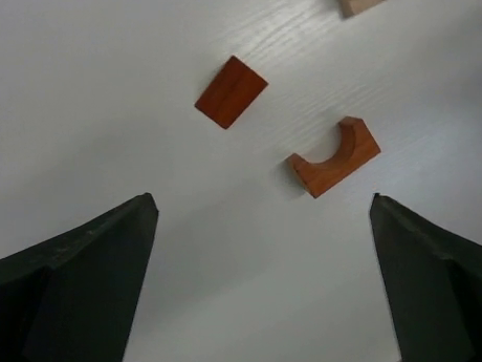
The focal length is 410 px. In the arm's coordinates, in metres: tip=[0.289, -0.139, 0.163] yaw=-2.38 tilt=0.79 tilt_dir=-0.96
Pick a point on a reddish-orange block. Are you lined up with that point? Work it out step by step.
Reddish-orange block: at (237, 85)
Going straight down, the gripper lands at: (238, 158)
Offset right in the picture: about -0.001 m
Offset up in the picture: about 0.052 m
Picture right, in the arm's axes = (cos(yaw), sin(yaw)) = (cos(-2.38), sin(-2.38)) = (-0.724, -0.690)
Picture up, in the arm's axes = (-sin(yaw), cos(yaw)) = (0.690, -0.724)
Move = offset right * picture right + offset up * picture up = -0.001 * (-0.724, -0.690) + 0.052 * (0.690, -0.724) = (0.037, -0.037) m
New position = tip + move = (0.289, -0.139) + (0.037, -0.037) = (0.326, -0.176) m
Distance to move = sqrt(0.037^2 + (-0.037)^2) = 0.052 m
Lined up (within 0.02 m)? 0.052 >= 0.02, so no
